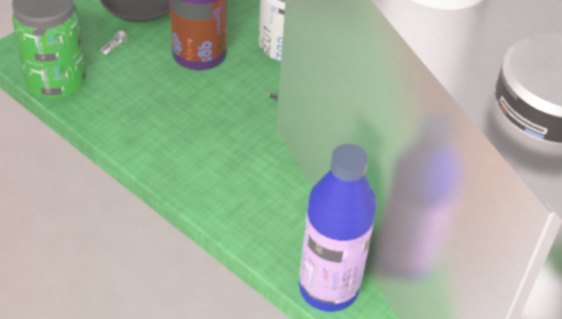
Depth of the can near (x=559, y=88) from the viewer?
63.2 cm
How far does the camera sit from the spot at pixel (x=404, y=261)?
83.2 cm
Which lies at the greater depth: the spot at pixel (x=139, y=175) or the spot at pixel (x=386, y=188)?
the spot at pixel (x=139, y=175)
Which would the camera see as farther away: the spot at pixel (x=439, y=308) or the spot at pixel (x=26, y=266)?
the spot at pixel (x=26, y=266)
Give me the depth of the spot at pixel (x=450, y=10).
73.7 cm
